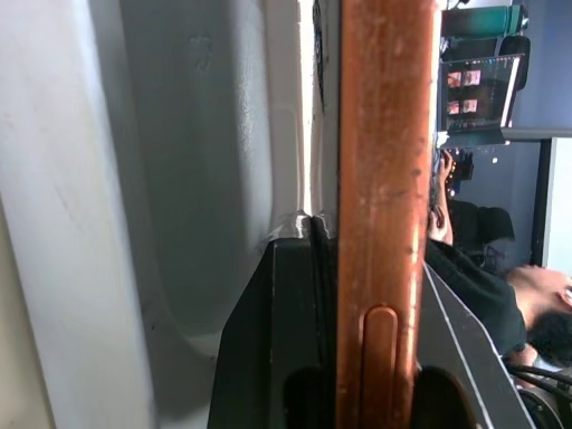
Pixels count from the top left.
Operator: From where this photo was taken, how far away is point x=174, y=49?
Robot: Point x=174, y=49 sits about 4 inches away.
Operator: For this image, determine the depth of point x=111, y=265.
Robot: Depth: 3 inches.
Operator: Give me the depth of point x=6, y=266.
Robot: About 3 inches from the camera.
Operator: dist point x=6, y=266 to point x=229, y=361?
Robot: Roughly 2 inches.
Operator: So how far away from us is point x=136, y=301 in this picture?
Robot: 3 inches.
